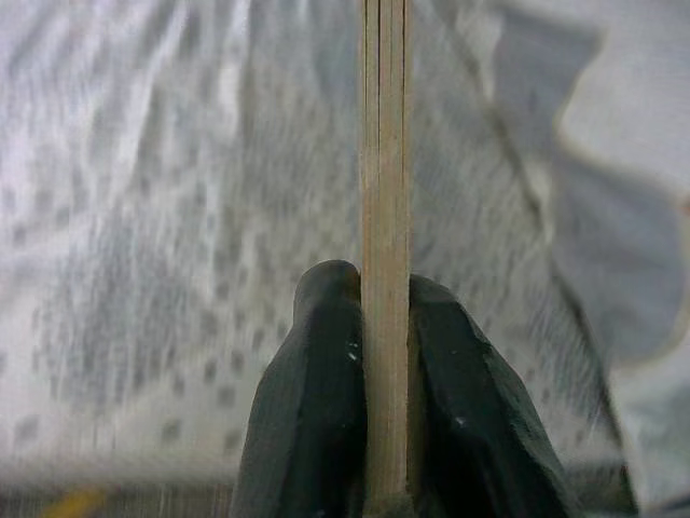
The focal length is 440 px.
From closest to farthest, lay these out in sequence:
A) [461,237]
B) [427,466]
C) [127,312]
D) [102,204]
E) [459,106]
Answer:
1. [427,466]
2. [127,312]
3. [102,204]
4. [461,237]
5. [459,106]

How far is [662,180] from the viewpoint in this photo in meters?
0.315

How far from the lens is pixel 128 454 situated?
18.2 centimetres

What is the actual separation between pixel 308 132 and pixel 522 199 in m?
0.227

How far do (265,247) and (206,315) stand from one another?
59 mm

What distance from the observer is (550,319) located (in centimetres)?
34.1

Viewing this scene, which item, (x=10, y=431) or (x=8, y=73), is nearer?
(x=10, y=431)

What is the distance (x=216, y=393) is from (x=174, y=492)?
1.72 inches

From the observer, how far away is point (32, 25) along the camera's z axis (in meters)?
0.308

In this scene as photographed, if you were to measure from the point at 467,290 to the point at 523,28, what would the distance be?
332 millimetres

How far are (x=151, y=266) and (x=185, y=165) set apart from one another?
82mm

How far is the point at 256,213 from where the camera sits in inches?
11.11

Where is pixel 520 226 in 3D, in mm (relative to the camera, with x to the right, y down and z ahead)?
(156, -29, 407)

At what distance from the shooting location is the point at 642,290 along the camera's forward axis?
29.9cm

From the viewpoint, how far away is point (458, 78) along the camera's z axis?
0.555 metres

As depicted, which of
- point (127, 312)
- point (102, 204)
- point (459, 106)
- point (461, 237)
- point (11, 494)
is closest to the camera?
point (11, 494)

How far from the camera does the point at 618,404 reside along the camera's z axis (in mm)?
289

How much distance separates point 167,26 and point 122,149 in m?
0.161

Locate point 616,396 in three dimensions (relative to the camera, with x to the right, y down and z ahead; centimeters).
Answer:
(17.6, 9.3, 29.1)

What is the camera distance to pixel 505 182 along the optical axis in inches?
17.56

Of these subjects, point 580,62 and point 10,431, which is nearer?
point 10,431

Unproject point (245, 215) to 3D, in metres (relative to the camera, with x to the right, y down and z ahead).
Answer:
(-0.068, -0.027, 0.278)

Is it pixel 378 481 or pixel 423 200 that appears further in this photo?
pixel 423 200
